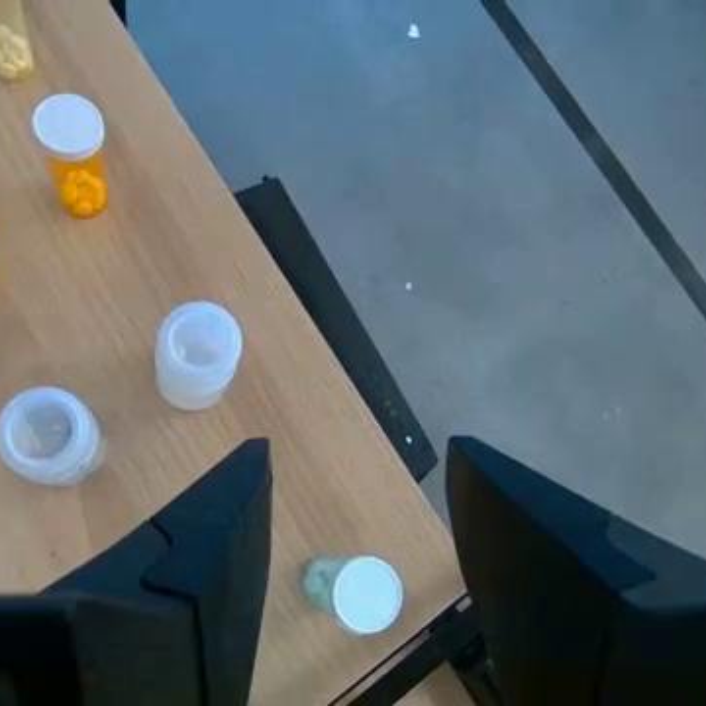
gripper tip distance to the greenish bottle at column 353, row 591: 136 mm
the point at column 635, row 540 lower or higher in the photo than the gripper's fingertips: lower
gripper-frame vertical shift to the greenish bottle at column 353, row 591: 104 mm down
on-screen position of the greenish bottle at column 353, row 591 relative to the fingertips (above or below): below
